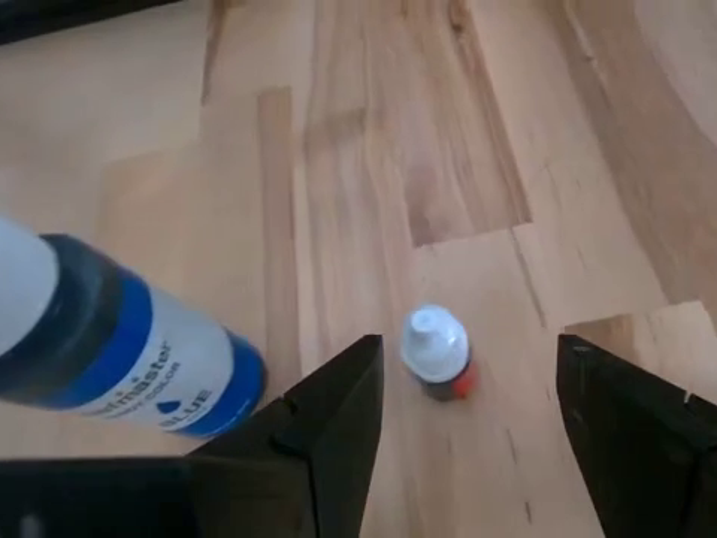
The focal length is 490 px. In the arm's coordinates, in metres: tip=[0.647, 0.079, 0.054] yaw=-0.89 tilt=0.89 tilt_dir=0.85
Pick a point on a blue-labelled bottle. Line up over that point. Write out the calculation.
Blue-labelled bottle: at (85, 351)
Spot straight below the gripper: (494, 403)
Offset right in the image: about -0.074 m
Offset up in the image: about -0.006 m (as if seen from straight overhead; perspective puts the point's pixel above the landing spot)
Image right, in the arm's axes = (cos(yaw), sin(yaw)) = (cos(-0.89), sin(-0.89)) = (0.629, -0.777)
Image up, in the arm's axes = (-sin(yaw), cos(yaw)) = (0.777, 0.629)
Move = offset right * image right + offset up * image up = -0.074 * (0.629, -0.777) + (-0.006) * (0.777, 0.629) = (-0.051, 0.054) m
Goal = tip + move = (0.647, 0.079) + (-0.051, 0.054) = (0.596, 0.133) m
Distance to move = sqrt((-0.051)^2 + 0.054^2) = 0.074 m
Lined up before moving (within 0.02 m)? 0.074 >= 0.02, so no
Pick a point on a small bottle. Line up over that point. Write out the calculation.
Small bottle: at (435, 354)
Spot straight below the gripper: (494, 403)
Offset right in the image: about -0.011 m
Offset up in the image: about 0.002 m
Image right, in the arm's axes = (cos(yaw), sin(yaw)) = (cos(-0.89), sin(-0.89)) = (0.629, -0.777)
Image up, in the arm's axes = (-sin(yaw), cos(yaw)) = (0.777, 0.629)
Move = offset right * image right + offset up * image up = -0.011 * (0.629, -0.777) + 0.002 * (0.777, 0.629) = (-0.005, 0.010) m
Goal = tip + move = (0.647, 0.079) + (-0.005, 0.010) = (0.642, 0.089) m
Distance to move = sqrt((-0.005)^2 + 0.010^2) = 0.011 m
Lined up before moving (within 0.02 m)? 0.011 < 0.02, so yes
